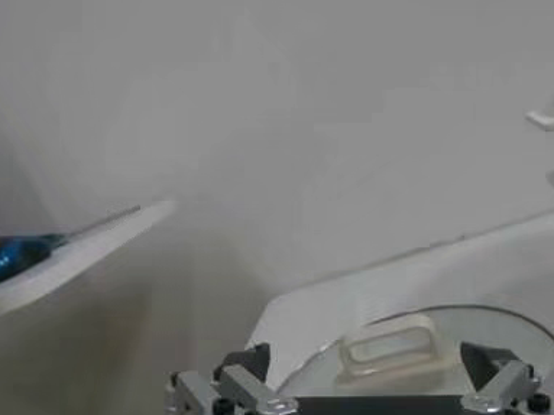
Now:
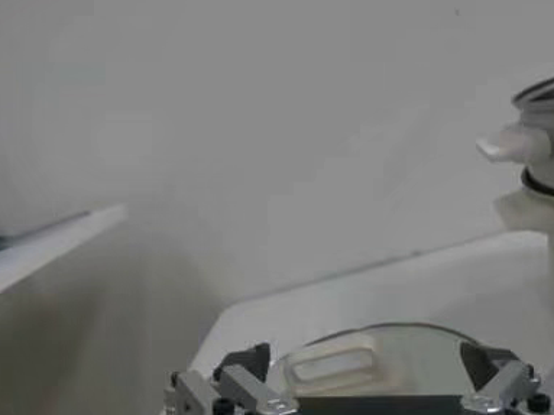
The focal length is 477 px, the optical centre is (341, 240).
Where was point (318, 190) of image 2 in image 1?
[361, 177]
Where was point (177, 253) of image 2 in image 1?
[224, 245]
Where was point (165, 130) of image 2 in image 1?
[209, 125]
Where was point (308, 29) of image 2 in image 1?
[346, 15]
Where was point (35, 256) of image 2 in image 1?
[95, 248]
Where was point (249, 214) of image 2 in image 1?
[293, 204]
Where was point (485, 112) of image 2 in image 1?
[529, 88]
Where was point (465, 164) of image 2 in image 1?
[510, 143]
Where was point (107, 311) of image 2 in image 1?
[159, 304]
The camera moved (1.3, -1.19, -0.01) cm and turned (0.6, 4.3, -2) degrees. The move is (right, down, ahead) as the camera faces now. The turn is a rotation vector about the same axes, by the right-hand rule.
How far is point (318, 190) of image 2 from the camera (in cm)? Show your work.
Same point in image 1: (361, 177)
Lens distortion: small
Without the rotation = (361, 177) rotated by (-0.6, -4.3, 2) degrees = (327, 182)
Shift in x = 327 - 318 = 9 px, too small to triangulate
Estimated depth ≈ 72.3 cm
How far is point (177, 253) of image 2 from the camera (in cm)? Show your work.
Same point in image 1: (224, 245)
Lens distortion: small
Without the rotation = (224, 245) rotated by (-0.6, -4.3, 2) degrees = (185, 245)
Shift in x = 185 - 177 = 8 px, too small to triangulate
Estimated depth ≈ 76.3 cm
